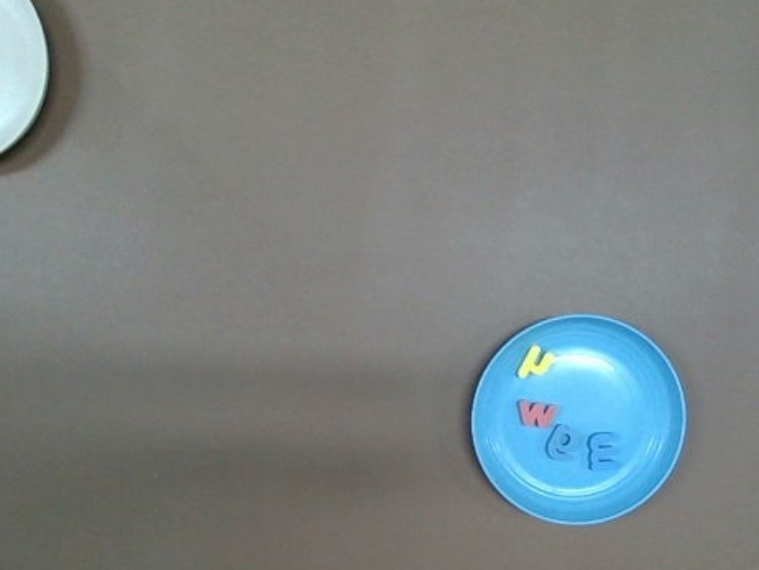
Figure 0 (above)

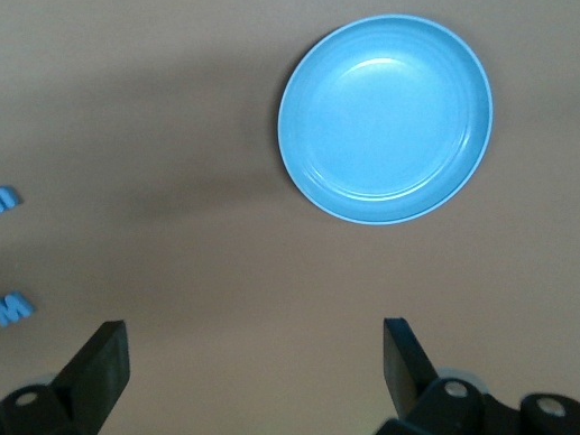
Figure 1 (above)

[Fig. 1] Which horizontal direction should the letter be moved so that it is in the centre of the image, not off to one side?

right

